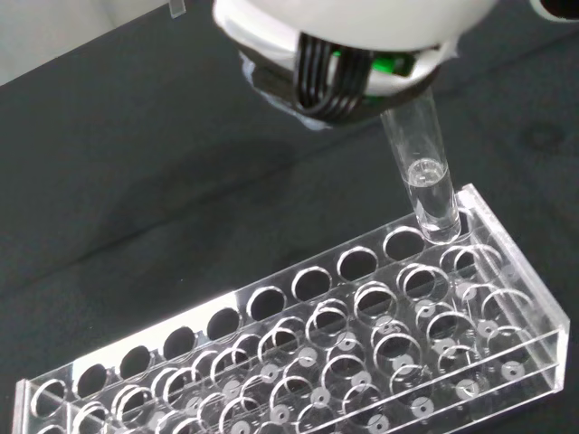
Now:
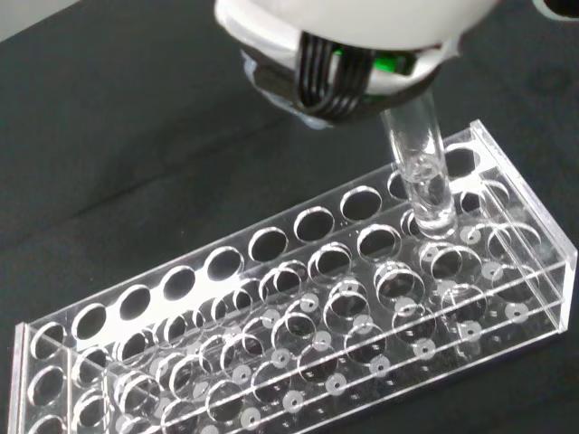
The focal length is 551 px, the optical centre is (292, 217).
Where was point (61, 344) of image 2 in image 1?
[63, 399]
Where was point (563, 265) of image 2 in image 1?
[556, 332]
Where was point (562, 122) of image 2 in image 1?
[554, 178]
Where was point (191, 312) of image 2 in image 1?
[189, 371]
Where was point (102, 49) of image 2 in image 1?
[106, 95]
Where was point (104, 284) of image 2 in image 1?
[104, 333]
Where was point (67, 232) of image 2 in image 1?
[68, 279]
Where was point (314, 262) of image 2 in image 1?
[312, 322]
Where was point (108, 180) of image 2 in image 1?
[109, 226]
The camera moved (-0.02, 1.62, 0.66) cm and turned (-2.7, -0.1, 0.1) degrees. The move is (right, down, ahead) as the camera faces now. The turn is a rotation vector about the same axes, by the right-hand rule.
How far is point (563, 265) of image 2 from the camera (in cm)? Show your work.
Same point in image 1: (556, 332)
Lens distortion: small
Without the rotation = (556, 332) rotated by (2.7, 0.1, -0.1) degrees = (555, 305)
Shift in y = 305 - 265 = 40 px
Pixels from centre = 305 - 217 = 88 px
Depth = (focal length * move down - pixels from centre * move ahead) / shift = (551 * 1.62 - 88 * 0.66) / 40 = (892.62 - 58.08) / 40 = 834.54 / 40 = 20.9 cm
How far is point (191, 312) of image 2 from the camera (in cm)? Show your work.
Same point in image 1: (189, 371)
Lens distortion: small
Without the rotation = (189, 371) rotated by (2.7, 0.1, -0.1) degrees = (191, 343)
Shift in y = 343 - 312 = 31 px
Pixels from centre = 343 - 217 = 126 px
Depth = (focal length * move down - pixels from centre * move ahead) / shift = (551 * 1.62 - 126 * 0.66) / 31 = (892.62 - 83.16) / 31 = 809.46 / 31 = 26.1 cm
